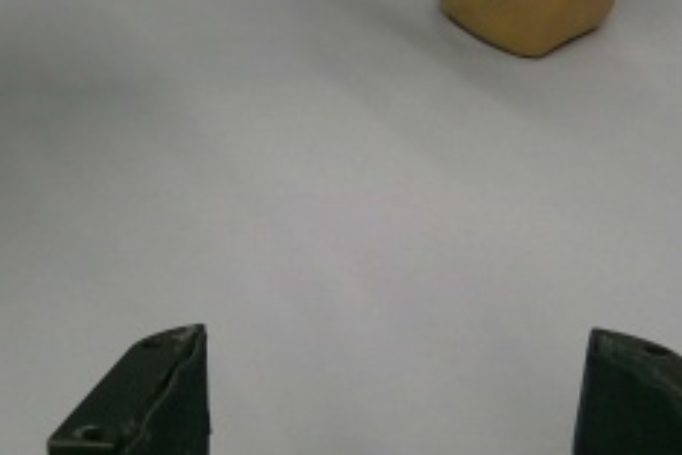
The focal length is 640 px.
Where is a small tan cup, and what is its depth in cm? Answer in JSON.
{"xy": [526, 10], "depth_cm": 27.4}
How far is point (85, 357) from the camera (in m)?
0.217
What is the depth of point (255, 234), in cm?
24.4
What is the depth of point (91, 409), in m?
0.076
